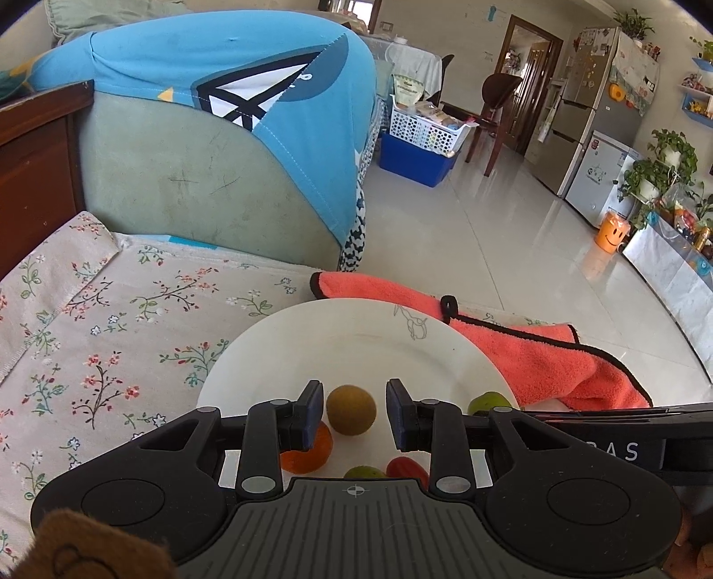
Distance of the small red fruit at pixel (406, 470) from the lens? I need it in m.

approx. 0.162 m

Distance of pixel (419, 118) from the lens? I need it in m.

approx. 1.432 m

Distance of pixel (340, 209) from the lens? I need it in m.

approx. 0.311 m

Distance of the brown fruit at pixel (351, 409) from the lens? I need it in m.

approx. 0.190 m

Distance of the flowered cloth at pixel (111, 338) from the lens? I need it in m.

approx. 0.205 m

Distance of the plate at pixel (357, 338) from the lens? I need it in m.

approx. 0.246 m

